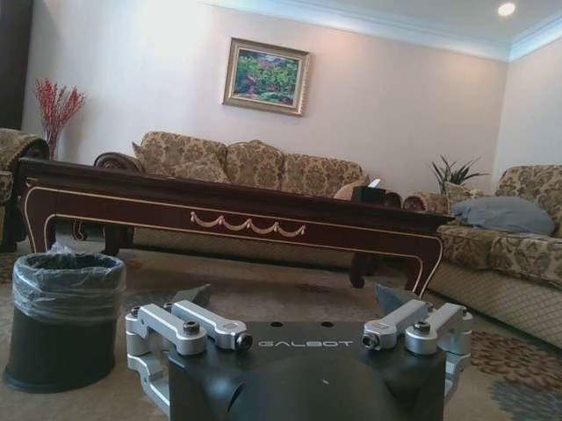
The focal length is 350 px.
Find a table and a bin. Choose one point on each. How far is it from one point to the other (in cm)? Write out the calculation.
Table: at (229, 220), depth ≈ 134.8 cm
Bin: at (66, 317), depth ≈ 72.6 cm
Offset across the image ≈ 32.6 cm
Depth offset = 134.8 - 72.6 = 62.2 cm
Straight-line distance = √(offset across the image² + depth offset²) = √(32.6² + 62.2²) = 70.2 cm
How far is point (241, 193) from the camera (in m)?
1.309
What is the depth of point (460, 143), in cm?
364.0
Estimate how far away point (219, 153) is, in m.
3.078
